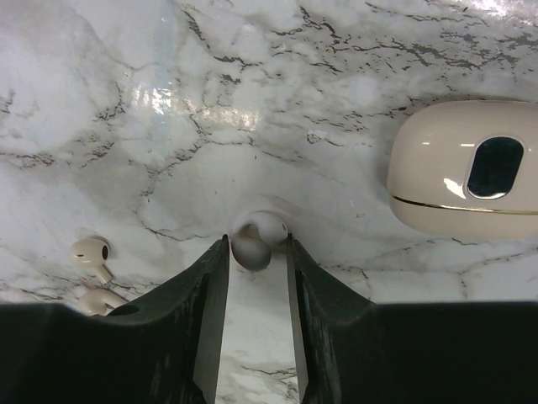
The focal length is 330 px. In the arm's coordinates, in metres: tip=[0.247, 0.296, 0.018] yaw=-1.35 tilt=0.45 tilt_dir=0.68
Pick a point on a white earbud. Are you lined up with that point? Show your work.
White earbud: at (258, 231)
Spot straight below the gripper: (257, 247)
Gap right in the picture ≈ 0.000 m
Gap up in the picture ≈ 0.006 m
Picture right, in the arm's axes = (cos(yaw), sin(yaw)) = (cos(-1.35), sin(-1.35)) = (0.219, -0.976)
Picture up, in the arm's axes = (-sin(yaw), cos(yaw)) = (0.976, 0.219)
Move = gap right × picture right + gap up × picture up = 0.000 × (0.219, -0.976) + 0.006 × (0.976, 0.219) = (0.006, 0.001) m
Target = tip + move = (0.247, 0.296) + (0.006, 0.001) = (0.253, 0.297) m
Distance to move = √(0.006² + 0.001²) = 0.006 m
Lined up (within 0.02 m)? 0.006 < 0.02, so yes
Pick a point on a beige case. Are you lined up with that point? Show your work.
Beige case: at (438, 142)
Spot straight below the gripper: (257, 247)
Gap right in the picture ≈ 0.062 m
Gap up in the picture ≈ 0.056 m
Picture right, in the arm's axes = (cos(yaw), sin(yaw)) = (cos(-1.35), sin(-1.35)) = (0.219, -0.976)
Picture up, in the arm's axes = (-sin(yaw), cos(yaw)) = (0.976, 0.219)
Move = gap right × picture right + gap up × picture up = 0.062 × (0.219, -0.976) + 0.056 × (0.976, 0.219) = (0.068, -0.048) m
Target = tip + move = (0.247, 0.296) + (0.068, -0.048) = (0.315, 0.248) m
Distance to move = √(0.068² + (-0.048)²) = 0.083 m
Lined up (within 0.02 m)? 0.083 ≥ 0.02, so no
